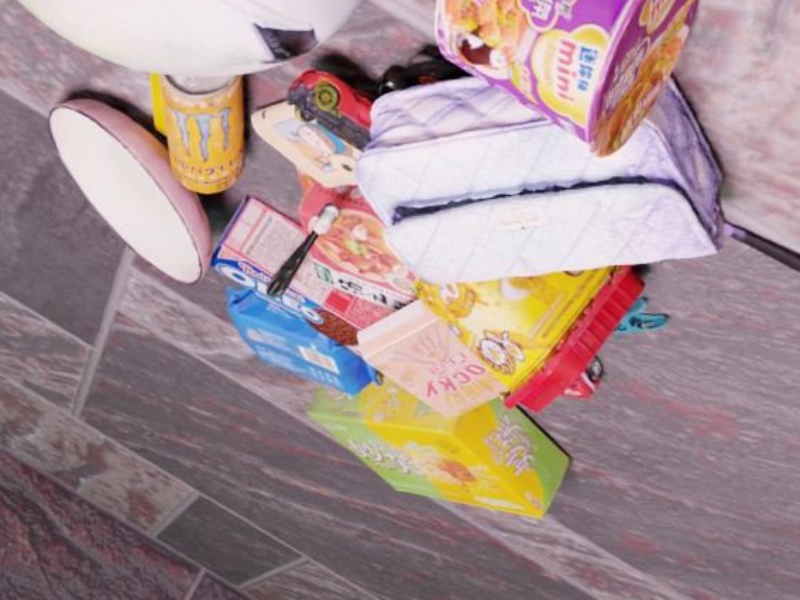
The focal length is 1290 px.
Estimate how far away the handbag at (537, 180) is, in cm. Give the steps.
Opposite edges: (359, 190), (712, 154)
Real size across the view ≈ 20.6 cm
Size in pixels = √((712 − 359)² + (190 − 154)²) = 355 px
Distance = focal length × real size ÷ size in pixels = 1290 × 20.6 ÷ 355 = 74.9 cm
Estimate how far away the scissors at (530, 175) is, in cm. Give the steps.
Opposite edges: (361, 190), (713, 154)
Real size across the view ≈ 23.0 cm
Size in pixels = √((713 − 361)² + (190 − 154)²) = 354 px
Distance = focal length × real size ÷ size in pixels = 1290 × 23.0 ÷ 354 = 83.8 cm
